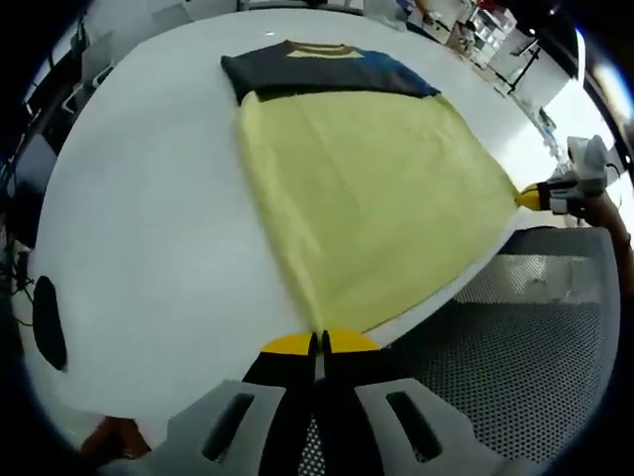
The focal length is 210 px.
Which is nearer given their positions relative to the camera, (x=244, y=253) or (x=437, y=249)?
(x=244, y=253)

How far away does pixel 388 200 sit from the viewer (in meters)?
0.166

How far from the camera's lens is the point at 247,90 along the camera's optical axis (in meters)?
0.180

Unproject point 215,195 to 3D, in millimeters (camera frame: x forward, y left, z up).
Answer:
(140, 79, 31)

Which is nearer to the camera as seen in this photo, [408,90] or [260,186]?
[260,186]

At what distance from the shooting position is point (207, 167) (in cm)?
14.7

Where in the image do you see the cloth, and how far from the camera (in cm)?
(480, 193), 20.1 cm

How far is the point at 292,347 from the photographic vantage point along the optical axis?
91 millimetres

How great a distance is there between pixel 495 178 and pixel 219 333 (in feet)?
1.230

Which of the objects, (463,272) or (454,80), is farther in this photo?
(454,80)

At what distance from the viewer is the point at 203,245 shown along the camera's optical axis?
127 mm

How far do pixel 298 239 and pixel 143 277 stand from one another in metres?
0.121

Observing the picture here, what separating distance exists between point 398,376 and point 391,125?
0.770 ft

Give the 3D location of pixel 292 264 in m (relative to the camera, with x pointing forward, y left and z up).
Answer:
(0.133, 0.019, -0.017)

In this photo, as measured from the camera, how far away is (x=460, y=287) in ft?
0.506

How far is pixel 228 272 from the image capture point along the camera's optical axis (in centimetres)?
12.4

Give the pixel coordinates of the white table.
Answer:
[149,218]

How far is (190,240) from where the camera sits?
0.126 metres

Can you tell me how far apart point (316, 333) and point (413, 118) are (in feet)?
0.877
